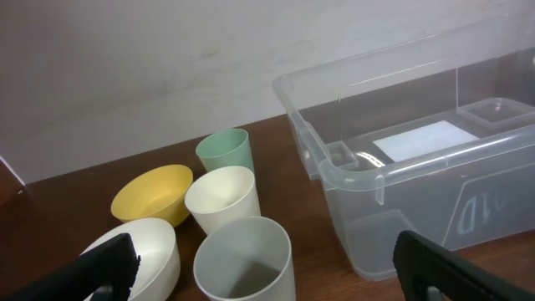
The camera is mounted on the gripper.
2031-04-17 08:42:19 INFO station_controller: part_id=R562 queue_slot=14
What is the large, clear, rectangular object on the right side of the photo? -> A plastic storage bin.
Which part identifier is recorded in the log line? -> R562
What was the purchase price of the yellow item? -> The photo cannot show that.
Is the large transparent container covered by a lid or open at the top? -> The large transparent container is open at the top.
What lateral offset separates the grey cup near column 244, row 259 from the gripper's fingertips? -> Estimate: 2.2 centimeters to the left.
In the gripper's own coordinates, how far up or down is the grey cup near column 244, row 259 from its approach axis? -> Moving 12.8 centimeters down aligns it.
